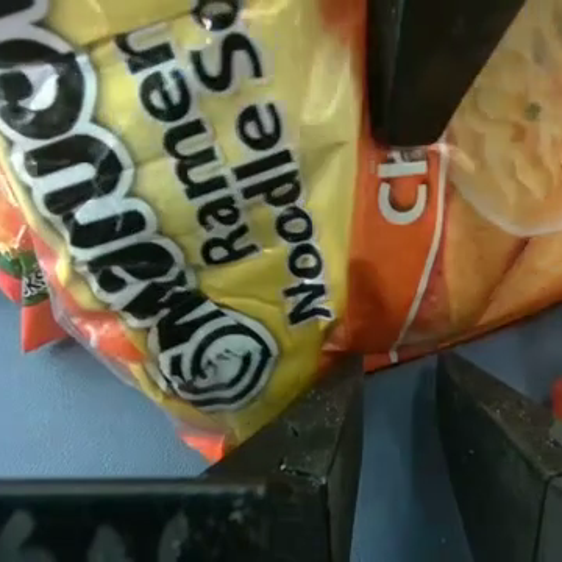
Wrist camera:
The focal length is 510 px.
What's the distance from the claw tips to the orange chicken packet @ [317, 186] in cm? 4.9
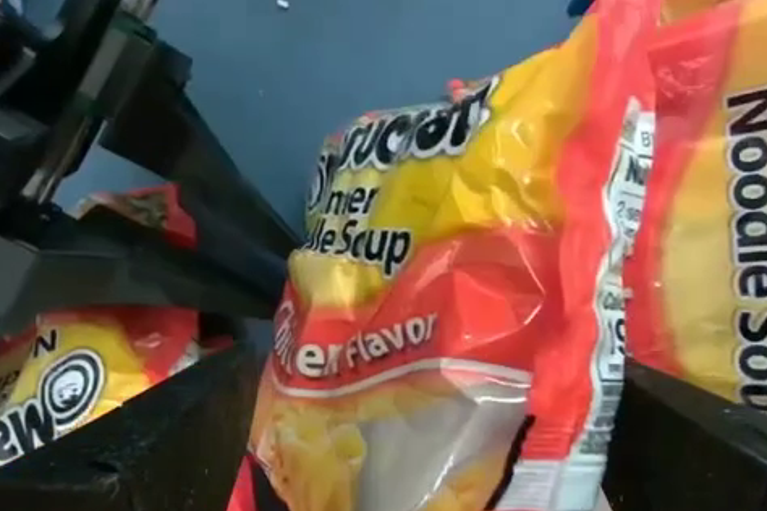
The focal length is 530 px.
What's the distance from the claw tips to the orange-yellow packet @ [415, 346] in cm? 1.2
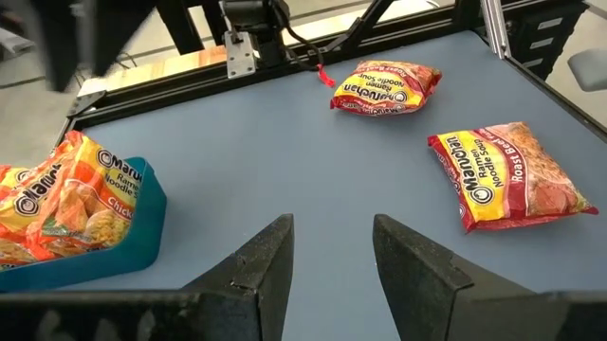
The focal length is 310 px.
What's the distance from the claw tips to the blue bin @ [129, 242] in cm? 27.8
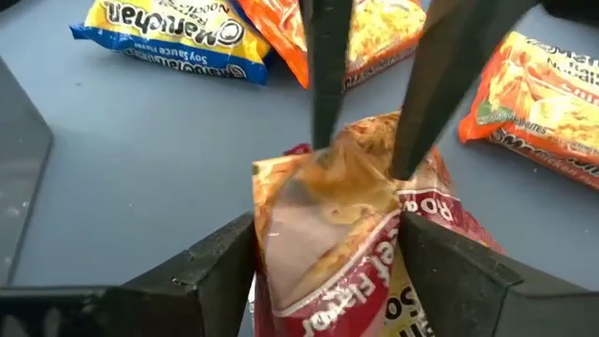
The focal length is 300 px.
What's the distance from the claw tips to the packet @ [346, 225] in cm? 2.1
